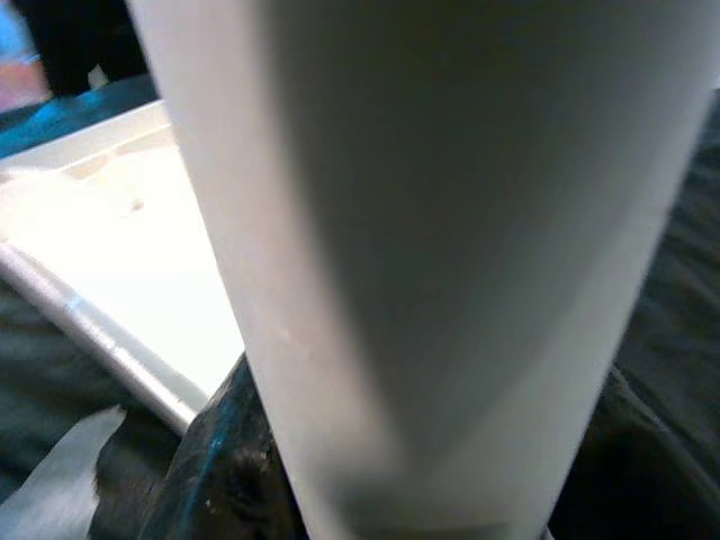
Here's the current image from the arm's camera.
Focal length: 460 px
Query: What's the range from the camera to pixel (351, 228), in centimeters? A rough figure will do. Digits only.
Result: 5
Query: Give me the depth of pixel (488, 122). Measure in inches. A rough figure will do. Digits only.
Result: 2
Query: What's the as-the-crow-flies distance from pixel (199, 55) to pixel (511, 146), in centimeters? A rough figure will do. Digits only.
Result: 3
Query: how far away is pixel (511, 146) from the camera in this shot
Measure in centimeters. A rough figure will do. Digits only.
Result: 5
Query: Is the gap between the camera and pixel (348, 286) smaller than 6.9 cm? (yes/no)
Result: Yes
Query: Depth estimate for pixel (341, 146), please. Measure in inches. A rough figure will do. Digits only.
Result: 2
